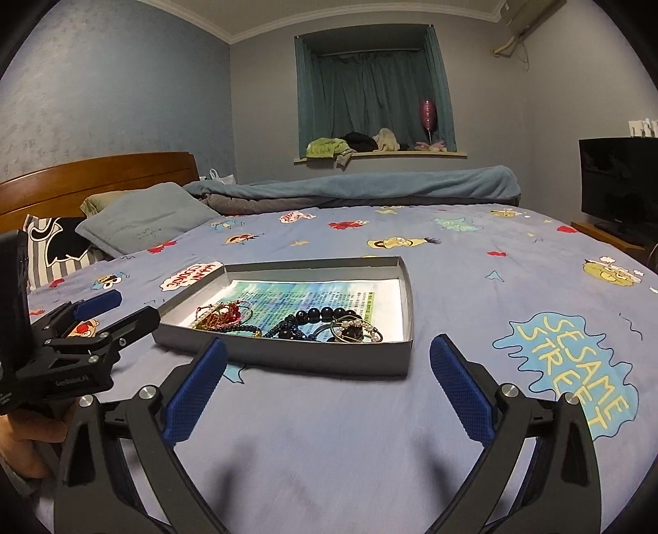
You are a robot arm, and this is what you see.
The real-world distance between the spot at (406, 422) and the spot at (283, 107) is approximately 8.6 feet.
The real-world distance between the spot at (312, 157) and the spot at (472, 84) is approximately 5.8 feet.
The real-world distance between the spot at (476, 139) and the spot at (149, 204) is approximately 8.3 feet.
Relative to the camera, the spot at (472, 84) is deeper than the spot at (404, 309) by 4.3 feet.
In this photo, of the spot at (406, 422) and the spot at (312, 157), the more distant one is the spot at (312, 157).
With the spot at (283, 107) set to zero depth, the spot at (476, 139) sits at -1.0 feet.
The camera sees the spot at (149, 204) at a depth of 3.2 feet.
